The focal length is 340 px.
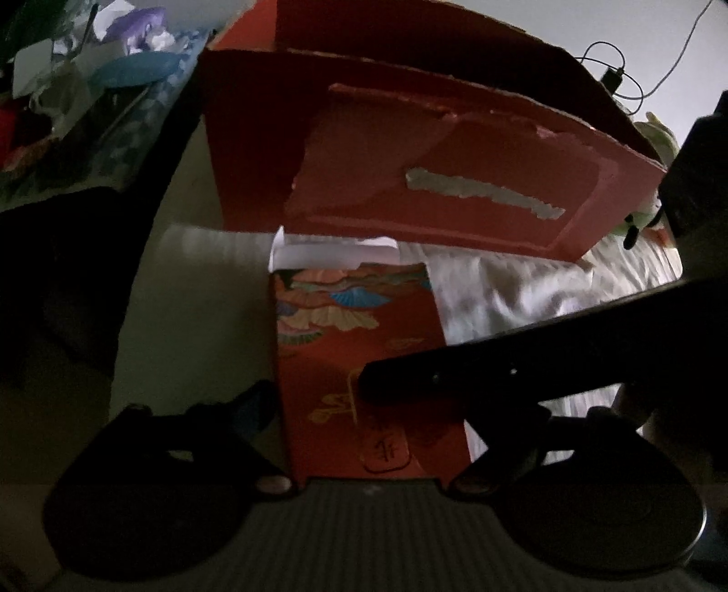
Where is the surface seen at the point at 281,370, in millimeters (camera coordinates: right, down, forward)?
(-40, 30, 141)

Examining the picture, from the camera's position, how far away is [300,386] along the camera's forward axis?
14.0cm

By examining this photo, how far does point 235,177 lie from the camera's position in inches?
6.87

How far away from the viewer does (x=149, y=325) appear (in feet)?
0.577

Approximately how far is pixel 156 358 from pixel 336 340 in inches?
4.51

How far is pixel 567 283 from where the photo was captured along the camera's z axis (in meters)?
0.253

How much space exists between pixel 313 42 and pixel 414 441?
0.335 meters

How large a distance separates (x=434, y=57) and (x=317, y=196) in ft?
0.711

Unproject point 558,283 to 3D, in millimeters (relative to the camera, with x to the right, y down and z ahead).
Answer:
(153, -15, 250)

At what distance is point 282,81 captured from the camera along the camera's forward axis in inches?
4.84

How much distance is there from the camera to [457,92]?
5.23 inches

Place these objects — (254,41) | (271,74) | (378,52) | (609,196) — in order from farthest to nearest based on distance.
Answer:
(378,52) > (609,196) > (254,41) > (271,74)

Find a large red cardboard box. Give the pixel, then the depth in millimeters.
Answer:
(432,150), 167 millimeters

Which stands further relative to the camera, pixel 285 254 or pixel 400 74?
pixel 285 254

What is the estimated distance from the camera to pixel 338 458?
0.422 ft

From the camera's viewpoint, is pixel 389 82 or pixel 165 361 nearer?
pixel 389 82

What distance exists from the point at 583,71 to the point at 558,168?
169 millimetres

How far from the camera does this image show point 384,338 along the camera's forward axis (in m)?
0.158
